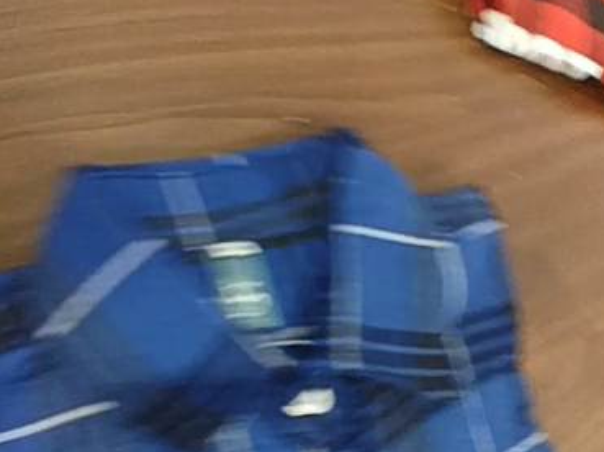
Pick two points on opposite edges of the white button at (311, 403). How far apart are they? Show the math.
Actual span ~ 1.8 cm
Endpoints: (288, 403), (333, 403)
Span in pixels = 333 - 288 = 45 px
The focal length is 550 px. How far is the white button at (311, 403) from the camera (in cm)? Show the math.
Distance = focal length * actual span / span in pixels = 550 * 1.8 / 45 = 22.0 cm
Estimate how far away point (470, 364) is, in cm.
26.7
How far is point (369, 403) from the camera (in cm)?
22.0
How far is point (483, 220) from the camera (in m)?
0.278
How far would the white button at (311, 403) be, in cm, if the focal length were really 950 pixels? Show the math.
Distance = focal length * actual span / span in pixels = 950 * 1.8 / 45 = 38.0 cm
